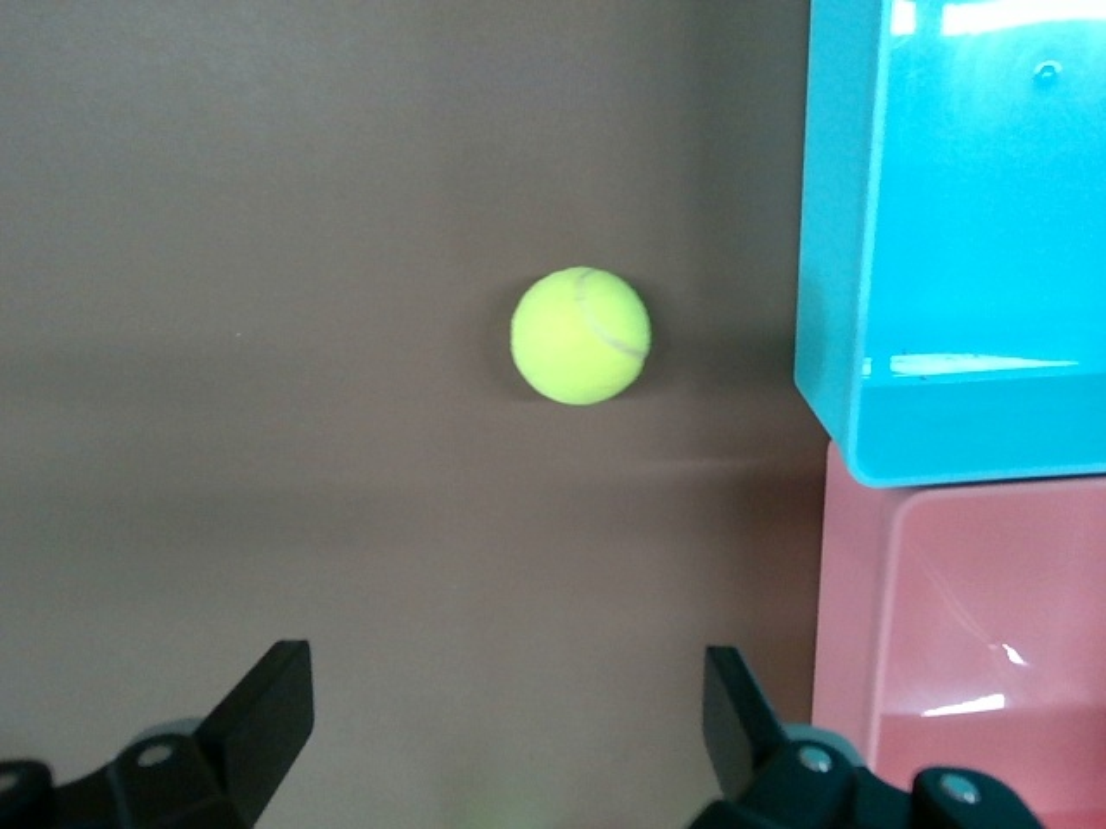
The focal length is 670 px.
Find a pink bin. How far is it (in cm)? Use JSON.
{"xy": [961, 613], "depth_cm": 42.1}
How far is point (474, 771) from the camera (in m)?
0.470
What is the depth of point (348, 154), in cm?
33.3
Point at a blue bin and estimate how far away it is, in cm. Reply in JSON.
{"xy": [951, 346], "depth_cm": 36.7}
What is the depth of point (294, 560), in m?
0.413
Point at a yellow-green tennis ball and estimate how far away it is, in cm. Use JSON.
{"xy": [581, 320], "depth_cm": 30.6}
